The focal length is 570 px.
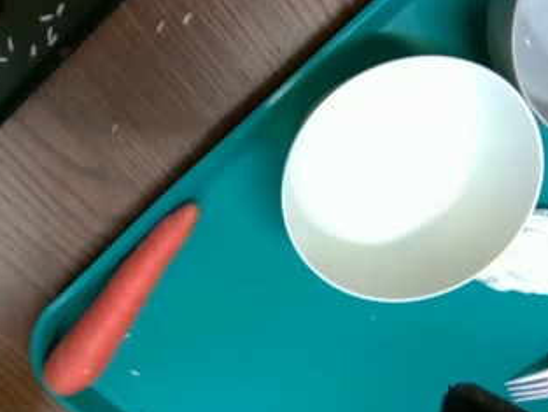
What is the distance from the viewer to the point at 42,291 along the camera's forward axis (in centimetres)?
31.8

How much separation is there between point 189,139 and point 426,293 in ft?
0.467

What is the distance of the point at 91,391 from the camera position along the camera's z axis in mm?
341

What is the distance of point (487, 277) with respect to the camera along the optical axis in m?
0.335

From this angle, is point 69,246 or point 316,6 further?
point 69,246

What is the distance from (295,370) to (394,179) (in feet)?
0.439

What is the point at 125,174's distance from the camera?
0.989 ft

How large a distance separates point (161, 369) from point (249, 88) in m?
0.178

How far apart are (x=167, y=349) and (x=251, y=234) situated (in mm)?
90

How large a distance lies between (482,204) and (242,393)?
0.180m

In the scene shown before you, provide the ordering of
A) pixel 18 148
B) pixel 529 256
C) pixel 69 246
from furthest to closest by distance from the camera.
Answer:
pixel 529 256 > pixel 69 246 > pixel 18 148

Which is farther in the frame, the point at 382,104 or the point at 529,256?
the point at 529,256

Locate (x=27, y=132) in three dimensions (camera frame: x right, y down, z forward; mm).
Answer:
(-130, -39, 284)

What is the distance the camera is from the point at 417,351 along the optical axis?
0.370 m

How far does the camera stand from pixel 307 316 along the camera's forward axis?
34.8 centimetres

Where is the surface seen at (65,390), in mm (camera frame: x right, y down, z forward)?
(-118, 105, 309)

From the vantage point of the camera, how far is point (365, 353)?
36.4cm

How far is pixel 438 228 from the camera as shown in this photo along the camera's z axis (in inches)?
12.58

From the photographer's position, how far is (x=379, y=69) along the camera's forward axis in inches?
9.98

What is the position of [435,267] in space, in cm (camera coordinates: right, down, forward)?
(8.0, 3.1, 30.7)

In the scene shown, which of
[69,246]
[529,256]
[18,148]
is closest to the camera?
[18,148]

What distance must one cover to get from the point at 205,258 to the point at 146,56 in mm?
117

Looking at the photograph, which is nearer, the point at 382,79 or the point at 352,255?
the point at 382,79
